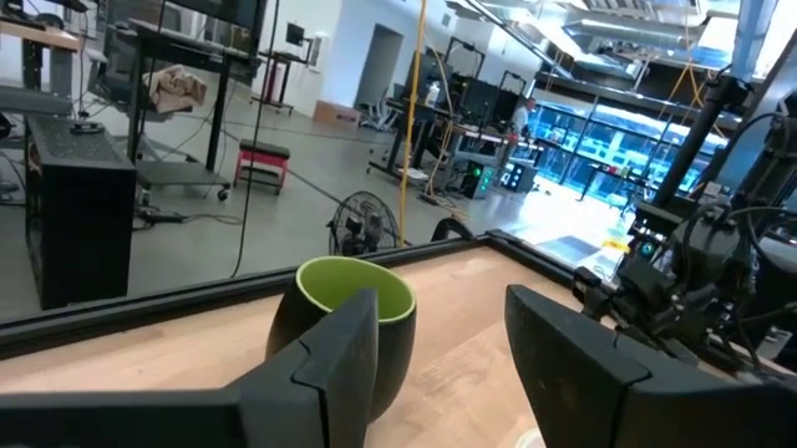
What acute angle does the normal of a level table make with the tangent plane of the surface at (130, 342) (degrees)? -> 90
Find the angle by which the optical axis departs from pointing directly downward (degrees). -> 72
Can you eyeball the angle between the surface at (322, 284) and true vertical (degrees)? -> 28
